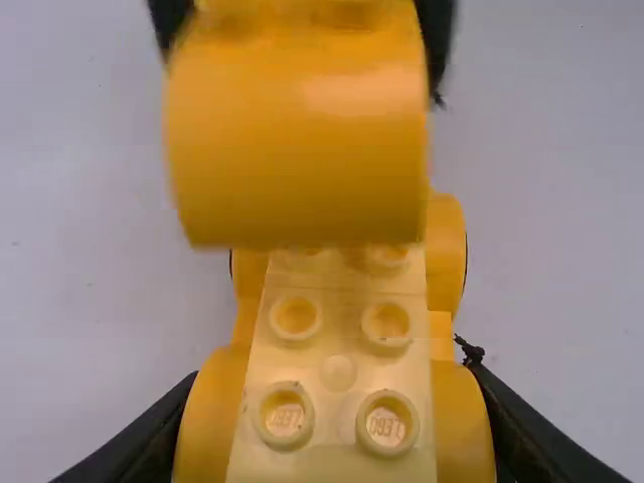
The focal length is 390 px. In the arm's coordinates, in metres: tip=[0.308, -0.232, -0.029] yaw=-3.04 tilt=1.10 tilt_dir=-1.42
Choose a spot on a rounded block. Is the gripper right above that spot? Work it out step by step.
Rounded block: at (302, 141)
Going straight down, the gripper lands at: (332, 387)
Gap right in the picture ≈ 0.003 m
Gap up in the picture ≈ 0.009 m
Picture right, in the arm's axes = (cos(yaw), sin(yaw)) = (cos(-3.04), sin(-3.04)) = (-0.995, -0.101)
Picture up, in the arm's axes = (-sin(yaw), cos(yaw)) = (0.101, -0.995)
Move = gap right × picture right + gap up × picture up = 0.003 × (-0.995, -0.101) + 0.009 × (0.101, -0.995) = (-0.002, -0.009) m
Target = tip + move = (0.308, -0.232) + (-0.002, -0.009) = (0.306, -0.241) m
Distance to move = √((-0.002)² + (-0.009)²) = 0.009 m
Lined up (within 0.02 m)? 0.009 < 0.02, so yes
